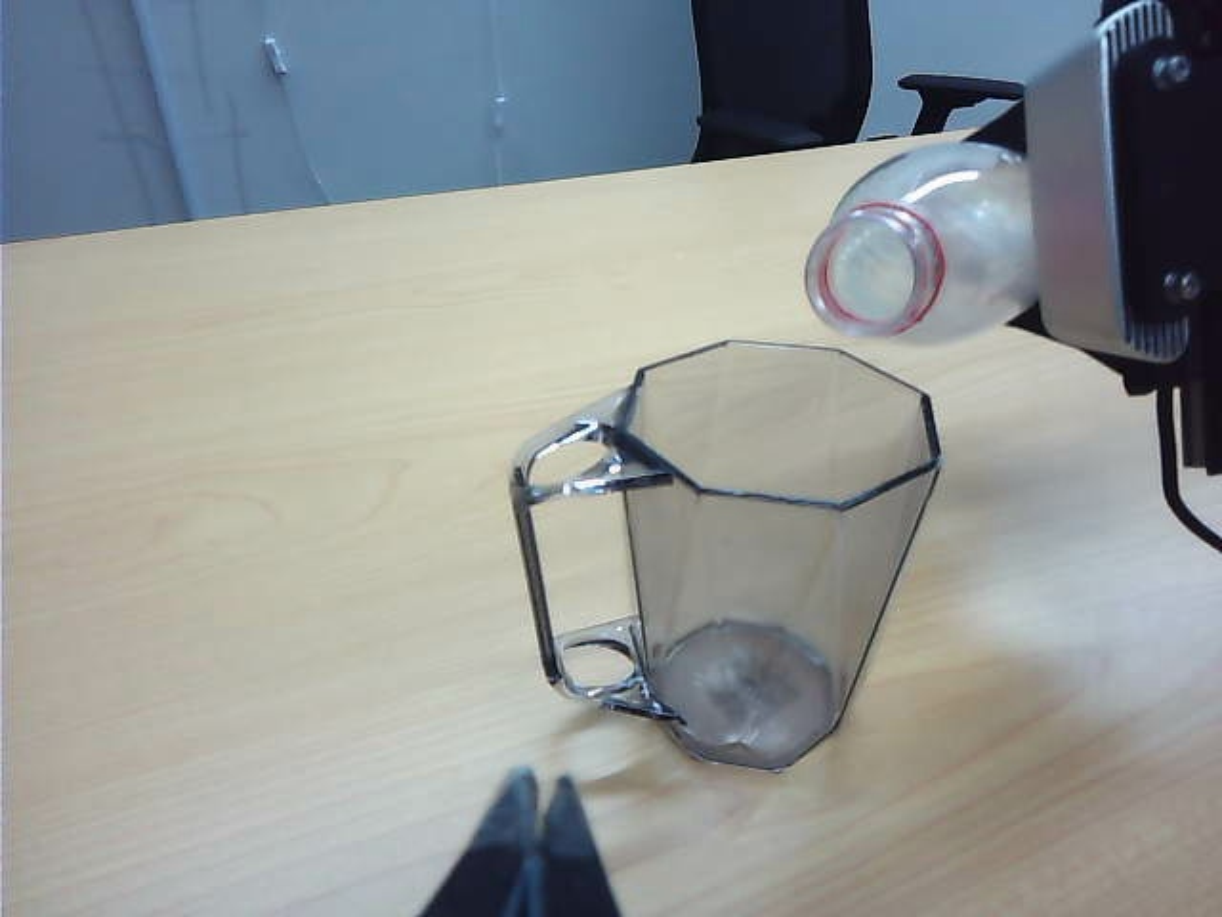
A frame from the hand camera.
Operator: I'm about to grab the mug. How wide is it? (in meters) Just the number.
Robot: 0.10
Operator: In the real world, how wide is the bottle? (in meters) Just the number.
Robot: 0.06
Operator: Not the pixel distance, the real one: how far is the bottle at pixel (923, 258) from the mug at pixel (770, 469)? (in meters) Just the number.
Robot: 0.07
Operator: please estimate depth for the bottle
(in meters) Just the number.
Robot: 0.22
